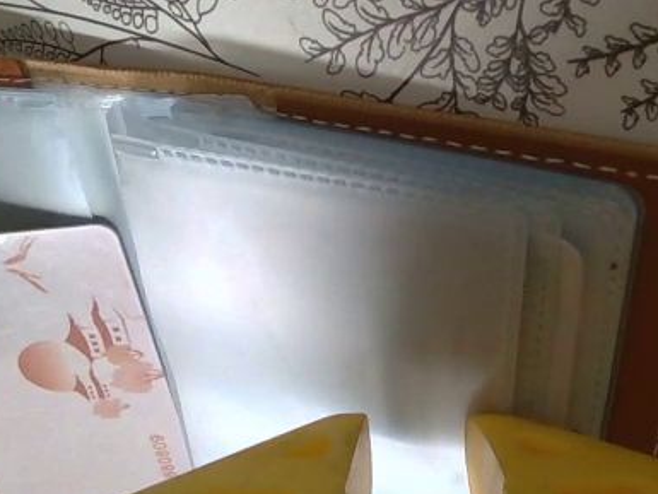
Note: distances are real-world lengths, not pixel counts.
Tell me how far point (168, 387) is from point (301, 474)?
0.053 meters

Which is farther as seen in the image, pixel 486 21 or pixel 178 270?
pixel 178 270

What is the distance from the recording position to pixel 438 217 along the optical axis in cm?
7.8

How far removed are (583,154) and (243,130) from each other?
42mm

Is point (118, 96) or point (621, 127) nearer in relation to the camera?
point (621, 127)

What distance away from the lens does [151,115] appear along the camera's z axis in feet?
0.306

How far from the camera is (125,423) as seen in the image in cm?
13.3

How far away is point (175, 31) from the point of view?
0.309 ft

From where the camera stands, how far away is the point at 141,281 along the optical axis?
0.365ft

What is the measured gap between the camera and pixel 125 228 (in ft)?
0.349

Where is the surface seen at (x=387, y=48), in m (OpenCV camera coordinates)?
(0.007, -0.024, 0.079)

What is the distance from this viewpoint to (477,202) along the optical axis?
74 mm

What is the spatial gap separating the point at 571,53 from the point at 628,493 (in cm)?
4.7

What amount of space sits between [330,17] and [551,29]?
1.08 inches

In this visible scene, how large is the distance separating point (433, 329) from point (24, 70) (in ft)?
0.238

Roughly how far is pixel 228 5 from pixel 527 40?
40mm

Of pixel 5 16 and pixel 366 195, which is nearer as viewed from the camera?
pixel 366 195

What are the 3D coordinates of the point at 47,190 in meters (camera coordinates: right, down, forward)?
(-0.044, -0.009, 0.111)

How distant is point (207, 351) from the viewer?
0.111 meters

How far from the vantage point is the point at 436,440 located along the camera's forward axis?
0.097 meters

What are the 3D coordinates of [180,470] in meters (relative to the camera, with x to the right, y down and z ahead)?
(-0.028, 0.043, 0.138)
